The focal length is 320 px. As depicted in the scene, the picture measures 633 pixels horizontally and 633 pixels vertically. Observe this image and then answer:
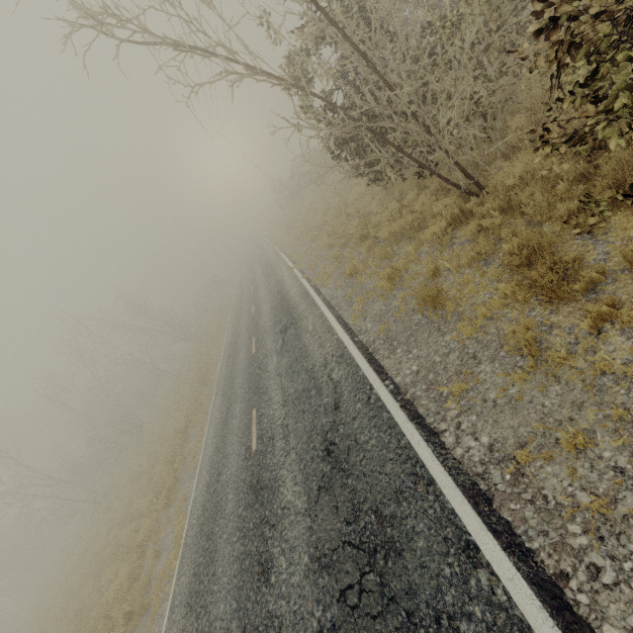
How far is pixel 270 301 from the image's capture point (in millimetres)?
16766

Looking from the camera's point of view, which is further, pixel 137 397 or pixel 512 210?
pixel 137 397

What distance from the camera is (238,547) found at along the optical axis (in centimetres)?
611

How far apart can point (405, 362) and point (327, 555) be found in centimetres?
311

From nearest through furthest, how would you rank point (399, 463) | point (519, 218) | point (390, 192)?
point (399, 463)
point (519, 218)
point (390, 192)

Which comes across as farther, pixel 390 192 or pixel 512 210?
pixel 390 192

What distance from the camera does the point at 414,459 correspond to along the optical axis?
4152 mm

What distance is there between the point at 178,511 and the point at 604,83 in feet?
46.3

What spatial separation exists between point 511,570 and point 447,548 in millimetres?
621

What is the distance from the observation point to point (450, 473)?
12.1 ft

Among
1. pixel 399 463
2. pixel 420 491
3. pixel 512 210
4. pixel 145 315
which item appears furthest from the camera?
pixel 145 315

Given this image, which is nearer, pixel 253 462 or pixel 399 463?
pixel 399 463

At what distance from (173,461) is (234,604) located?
10.6 metres

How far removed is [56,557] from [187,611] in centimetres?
3412

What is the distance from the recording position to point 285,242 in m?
26.4

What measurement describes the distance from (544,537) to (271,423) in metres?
6.20

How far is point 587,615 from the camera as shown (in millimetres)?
2342

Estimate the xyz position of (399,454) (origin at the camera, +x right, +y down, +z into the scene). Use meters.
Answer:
(1.15, 1.91, 4.39)

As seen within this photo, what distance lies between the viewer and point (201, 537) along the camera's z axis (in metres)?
7.78

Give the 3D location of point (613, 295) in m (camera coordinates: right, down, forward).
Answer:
(3.27, -0.23, 3.48)

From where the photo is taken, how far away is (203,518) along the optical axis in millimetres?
8305

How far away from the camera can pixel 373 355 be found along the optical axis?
6.50 m

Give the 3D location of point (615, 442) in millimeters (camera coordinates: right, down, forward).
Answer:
(2635, 1110, 2787)
